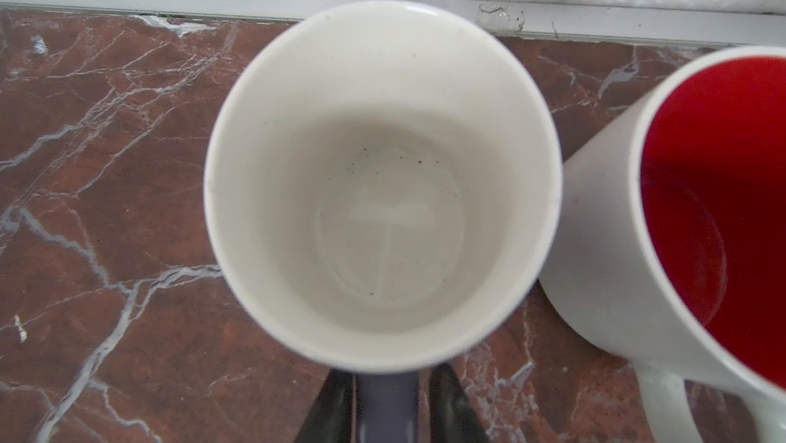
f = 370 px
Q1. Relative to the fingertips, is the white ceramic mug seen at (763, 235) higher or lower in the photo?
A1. higher

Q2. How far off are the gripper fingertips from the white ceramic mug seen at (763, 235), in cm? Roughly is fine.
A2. about 15 cm

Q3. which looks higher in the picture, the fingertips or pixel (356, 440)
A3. the fingertips

